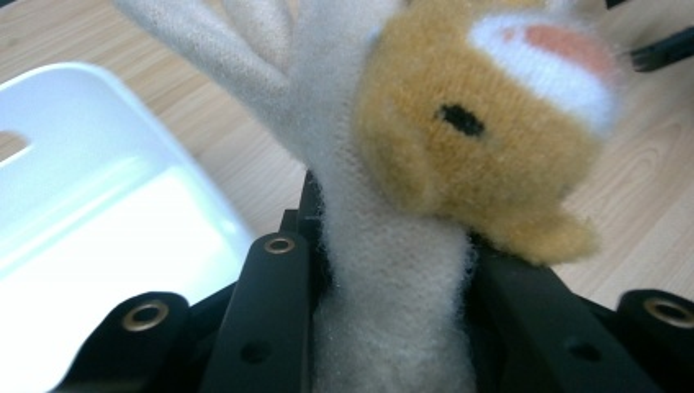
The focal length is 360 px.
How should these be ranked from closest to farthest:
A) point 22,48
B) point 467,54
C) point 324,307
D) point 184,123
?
point 467,54
point 324,307
point 184,123
point 22,48

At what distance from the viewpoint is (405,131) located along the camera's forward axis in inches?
2.50

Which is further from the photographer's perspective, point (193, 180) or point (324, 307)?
point (193, 180)

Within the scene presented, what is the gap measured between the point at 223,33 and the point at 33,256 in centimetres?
25.6

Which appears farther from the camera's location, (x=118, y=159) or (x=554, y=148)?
(x=118, y=159)

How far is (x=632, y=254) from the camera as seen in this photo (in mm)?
267

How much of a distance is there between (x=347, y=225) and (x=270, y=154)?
225 millimetres

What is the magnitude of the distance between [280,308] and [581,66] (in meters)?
0.07

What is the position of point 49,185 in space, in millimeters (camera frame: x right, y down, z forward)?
(-215, -8, 254)

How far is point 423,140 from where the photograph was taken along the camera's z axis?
0.06m

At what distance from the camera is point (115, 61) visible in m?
0.31

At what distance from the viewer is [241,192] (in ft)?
0.90

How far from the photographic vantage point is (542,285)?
0.06 m

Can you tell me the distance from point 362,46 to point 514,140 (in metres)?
0.03

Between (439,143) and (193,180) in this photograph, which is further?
(193,180)

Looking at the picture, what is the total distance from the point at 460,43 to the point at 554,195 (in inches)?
1.30

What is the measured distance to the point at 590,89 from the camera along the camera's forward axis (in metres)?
0.06

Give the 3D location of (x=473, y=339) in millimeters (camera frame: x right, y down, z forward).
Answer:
(27, 31, 76)

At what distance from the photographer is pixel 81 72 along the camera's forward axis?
21.4cm

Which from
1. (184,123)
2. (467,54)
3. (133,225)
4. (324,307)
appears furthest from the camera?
(184,123)

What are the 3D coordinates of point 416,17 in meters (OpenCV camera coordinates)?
(0.013, -0.033, 0.065)

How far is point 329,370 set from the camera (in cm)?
7.8

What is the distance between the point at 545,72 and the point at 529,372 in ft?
0.16
